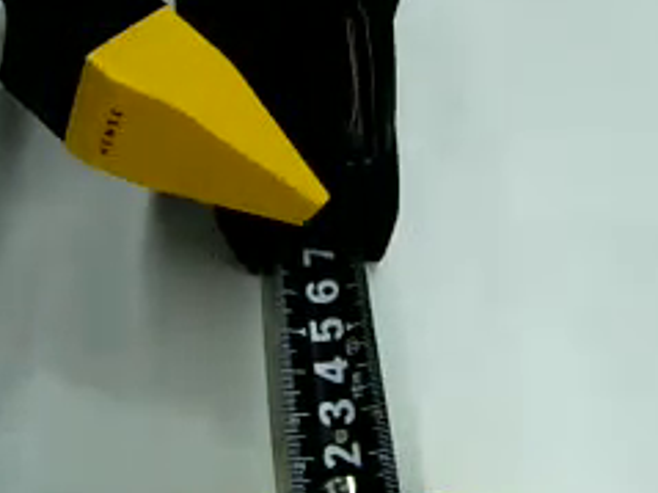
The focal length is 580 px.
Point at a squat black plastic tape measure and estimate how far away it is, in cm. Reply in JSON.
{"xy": [331, 417], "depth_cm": 11.5}
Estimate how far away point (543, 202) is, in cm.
16.8
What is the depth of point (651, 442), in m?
0.13
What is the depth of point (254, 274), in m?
0.16
